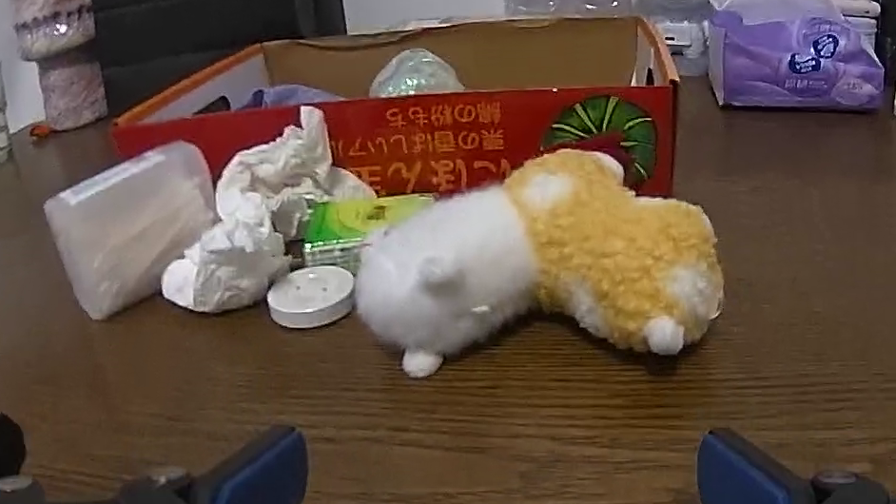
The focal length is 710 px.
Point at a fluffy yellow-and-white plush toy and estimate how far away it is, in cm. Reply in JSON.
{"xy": [558, 239], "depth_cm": 25.7}
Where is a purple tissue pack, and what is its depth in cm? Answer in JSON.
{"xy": [786, 49], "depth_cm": 50.6}
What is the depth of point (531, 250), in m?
0.261
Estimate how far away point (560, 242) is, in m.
0.256
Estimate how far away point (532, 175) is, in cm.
27.7
